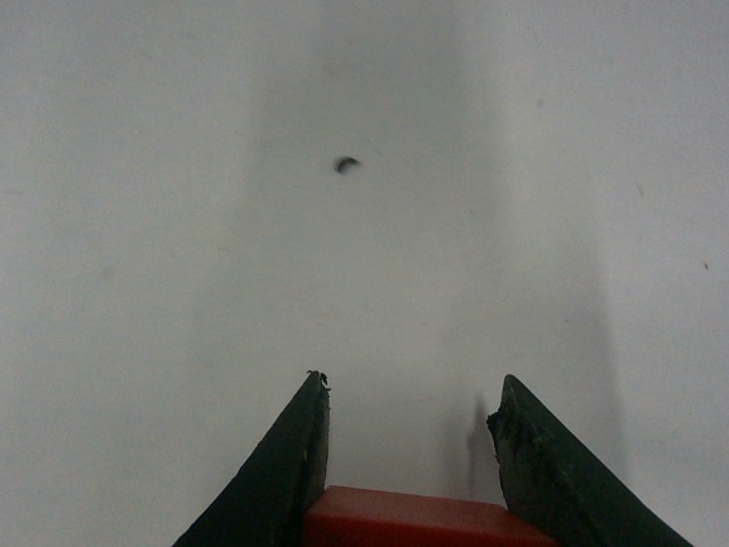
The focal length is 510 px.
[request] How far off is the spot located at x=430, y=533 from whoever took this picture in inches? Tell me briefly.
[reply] It's roughly 2.7 inches from the lens.
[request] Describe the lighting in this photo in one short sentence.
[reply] The lighting is dim and soft, with faint shadows on the pale surface.
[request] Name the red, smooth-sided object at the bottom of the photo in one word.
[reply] Block
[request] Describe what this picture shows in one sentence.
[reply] Two dark gripper fingers are at the bottom of the view with a red block between them, above a mostly bare whitish surface with a few small dark marks.
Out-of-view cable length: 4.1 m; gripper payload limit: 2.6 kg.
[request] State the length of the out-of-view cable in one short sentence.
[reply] The out-of-view cable is 4.1 m long.
